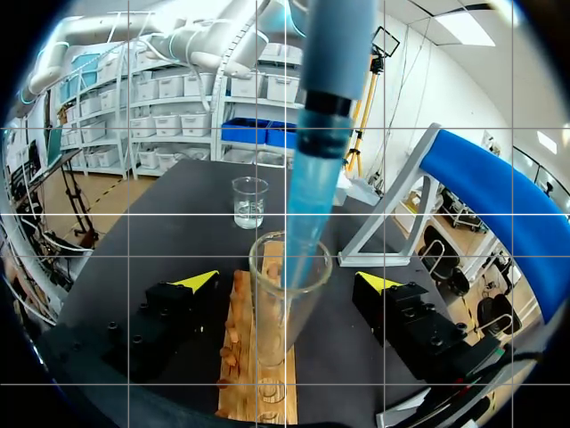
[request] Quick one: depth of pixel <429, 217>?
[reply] 1.79 metres
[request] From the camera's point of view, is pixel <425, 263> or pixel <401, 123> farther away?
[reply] pixel <401, 123>
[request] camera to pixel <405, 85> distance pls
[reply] 1.73 metres
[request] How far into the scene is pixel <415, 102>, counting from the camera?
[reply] 1.85 metres
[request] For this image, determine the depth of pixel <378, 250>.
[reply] 0.37 metres
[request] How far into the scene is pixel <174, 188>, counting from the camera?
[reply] 0.43 metres
